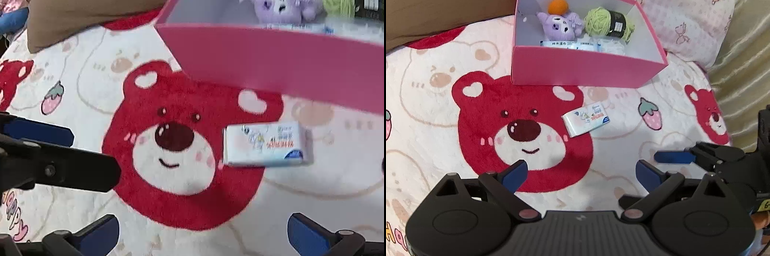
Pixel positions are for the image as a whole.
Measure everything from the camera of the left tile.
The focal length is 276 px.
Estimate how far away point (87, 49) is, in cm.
50.5
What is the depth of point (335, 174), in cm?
25.4
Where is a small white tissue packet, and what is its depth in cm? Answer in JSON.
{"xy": [267, 143], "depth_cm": 27.6}
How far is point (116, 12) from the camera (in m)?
0.485
